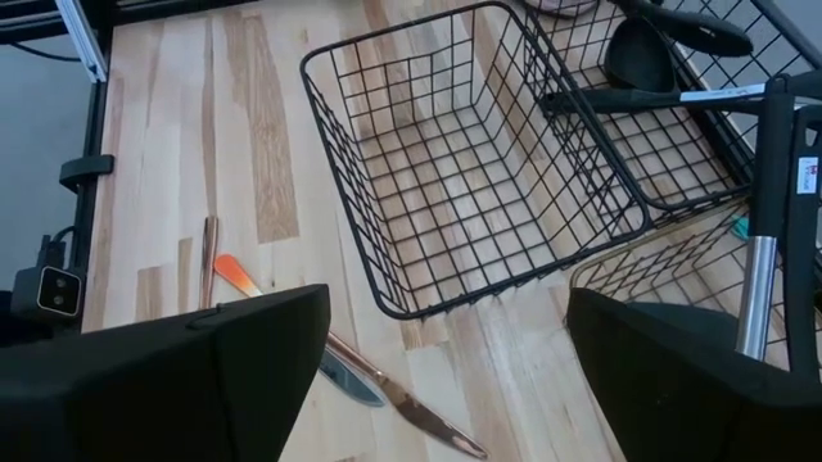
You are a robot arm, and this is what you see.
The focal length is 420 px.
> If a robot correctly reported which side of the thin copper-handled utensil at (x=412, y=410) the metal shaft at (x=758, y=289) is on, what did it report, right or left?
Right.
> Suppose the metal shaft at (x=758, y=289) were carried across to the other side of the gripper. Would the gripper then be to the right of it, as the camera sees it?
Yes.
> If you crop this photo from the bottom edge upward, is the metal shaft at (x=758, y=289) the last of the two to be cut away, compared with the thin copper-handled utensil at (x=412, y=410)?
Yes.
